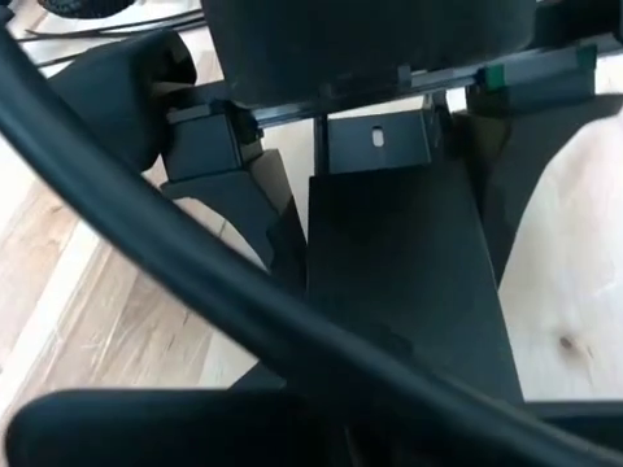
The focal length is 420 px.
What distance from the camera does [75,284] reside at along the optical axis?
187 millimetres

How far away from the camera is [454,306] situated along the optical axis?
0.10 m

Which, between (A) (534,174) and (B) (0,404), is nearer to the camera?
(A) (534,174)

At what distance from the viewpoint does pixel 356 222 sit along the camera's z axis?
12.1 cm

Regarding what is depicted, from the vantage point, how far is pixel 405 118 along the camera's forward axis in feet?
0.47

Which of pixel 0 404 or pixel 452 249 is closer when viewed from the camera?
pixel 452 249

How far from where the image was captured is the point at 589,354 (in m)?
0.14

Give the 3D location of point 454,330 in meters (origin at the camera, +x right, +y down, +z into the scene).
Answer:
(0.033, 0.023, 0.100)

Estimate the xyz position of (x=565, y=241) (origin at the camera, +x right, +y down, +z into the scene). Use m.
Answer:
(0.098, 0.003, 0.167)

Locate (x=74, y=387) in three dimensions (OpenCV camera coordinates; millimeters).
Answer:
(-94, 61, 161)

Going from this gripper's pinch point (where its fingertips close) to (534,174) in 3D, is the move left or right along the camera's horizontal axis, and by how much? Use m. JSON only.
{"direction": "right", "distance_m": 0.057}

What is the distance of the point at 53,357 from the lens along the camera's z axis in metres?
0.17

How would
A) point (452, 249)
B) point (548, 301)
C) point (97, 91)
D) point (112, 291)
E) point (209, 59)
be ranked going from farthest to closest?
point (209, 59) → point (112, 291) → point (548, 301) → point (452, 249) → point (97, 91)

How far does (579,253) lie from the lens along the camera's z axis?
0.16 metres

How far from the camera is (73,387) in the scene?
16.1 cm

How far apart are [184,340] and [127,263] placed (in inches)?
1.97

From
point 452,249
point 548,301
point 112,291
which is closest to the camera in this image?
point 452,249

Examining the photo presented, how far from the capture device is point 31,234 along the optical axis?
0.679 feet

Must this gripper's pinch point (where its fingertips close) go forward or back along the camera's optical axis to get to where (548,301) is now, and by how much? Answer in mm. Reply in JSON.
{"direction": "forward", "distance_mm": 46}

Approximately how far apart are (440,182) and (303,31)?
0.253 feet

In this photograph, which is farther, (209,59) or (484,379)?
(209,59)

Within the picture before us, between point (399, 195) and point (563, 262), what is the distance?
3.23 inches

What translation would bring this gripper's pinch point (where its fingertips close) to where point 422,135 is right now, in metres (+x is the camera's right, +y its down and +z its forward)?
(0.032, -0.051, 0.030)

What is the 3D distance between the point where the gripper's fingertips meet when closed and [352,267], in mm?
13

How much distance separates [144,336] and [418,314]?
0.12m

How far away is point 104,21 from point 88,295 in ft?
0.73
